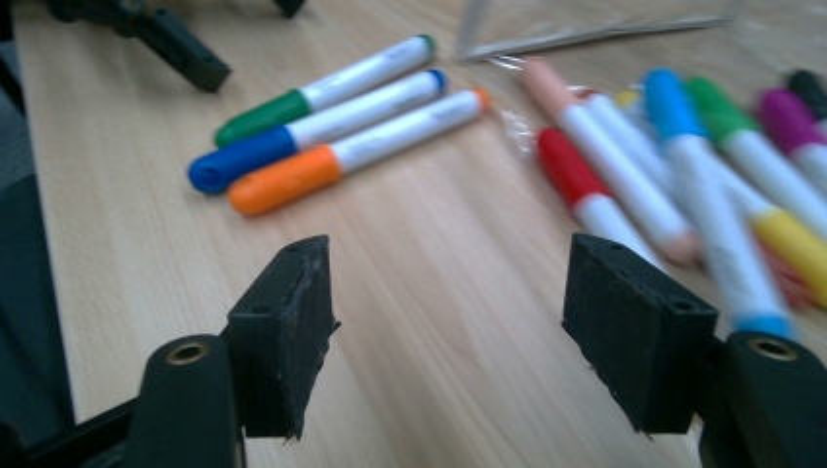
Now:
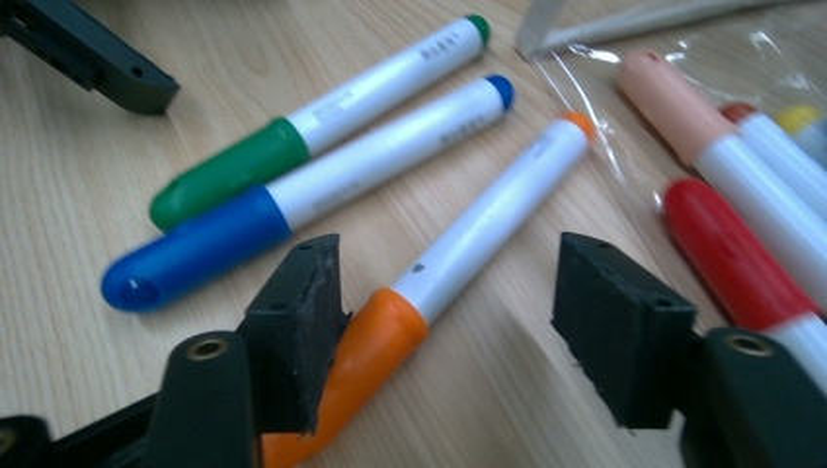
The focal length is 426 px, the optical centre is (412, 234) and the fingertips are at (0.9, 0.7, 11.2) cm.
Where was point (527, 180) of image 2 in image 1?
[440, 118]
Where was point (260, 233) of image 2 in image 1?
[280, 149]
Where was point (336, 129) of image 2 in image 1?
[330, 97]
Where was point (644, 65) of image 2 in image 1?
[534, 64]
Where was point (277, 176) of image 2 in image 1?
[292, 120]
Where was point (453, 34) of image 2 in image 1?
[410, 45]
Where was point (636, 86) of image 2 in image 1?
[528, 78]
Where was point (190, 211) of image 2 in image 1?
[237, 137]
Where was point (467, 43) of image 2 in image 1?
[419, 51]
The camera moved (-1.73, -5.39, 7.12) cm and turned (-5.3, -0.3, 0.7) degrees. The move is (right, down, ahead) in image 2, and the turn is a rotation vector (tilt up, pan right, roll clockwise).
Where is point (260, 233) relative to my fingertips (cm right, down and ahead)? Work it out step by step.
Same point in image 1: (280, 149)
Lens distortion: small
Corrected for the turn = (280, 149) rotated by (5.3, 0.3, -0.7) degrees = (278, 109)
Shift in y = 109 - 233 = -124 px
Pixels from centre = 109 - 234 = -125 px
Depth = (focal length × move down - pixels from centre × move ahead) / shift = (426 × (-5.39) - (-125) × 7.12) / (-124) = (-2296.14 - (-890)) / (-124) = -1406.14 / (-124) = 11.3 cm
Right of the camera = (x - centre x) × depth / focal length = (260 - 412) × 11.3 / 426 = -4.0 cm
Down from the camera = (y - centre y) × depth / focal length = (233 - 234) × 11.3 / 426 = 0.0 cm
From the fingertips = (right, down, depth) - fingertips = (-4.0, 0.0, 11.3) - (0.9, 0.7, 11.2) = (-4.9, -0.7, 0.1) cm
Would the fingertips close on that exact spot? maybe
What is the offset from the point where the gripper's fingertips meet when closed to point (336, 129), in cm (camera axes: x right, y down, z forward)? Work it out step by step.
Same point in image 1: (330, 97)
Lens distortion: small
Corrected for the turn = (330, 97) rotated by (5.3, 0.3, -0.7) degrees = (328, 53)
Shift in y = 53 - 129 = -76 px
Pixels from centre = 53 - 234 = -181 px
Depth = (focal length × move down - pixels from centre × move ahead) / shift = (426 × (-5.39) - (-181) × 7.12) / (-76) = (-2296.14 - (-1288.72)) / (-76) = -1007.42 / (-76) = 13.3 cm
Right of the camera = (x - centre x) × depth / focal length = (336 - 412) × 13.3 / 426 = -2.4 cm
Down from the camera = (y - centre y) × depth / focal length = (129 - 234) × 13.3 / 426 = -3.3 cm
From the fingertips = (right, down, depth) - fingertips = (-2.4, -3.3, 13.3) - (0.9, 0.7, 11.2) = (-3.3, -4.0, 2.1) cm
Would the fingertips close on that exact spot? no
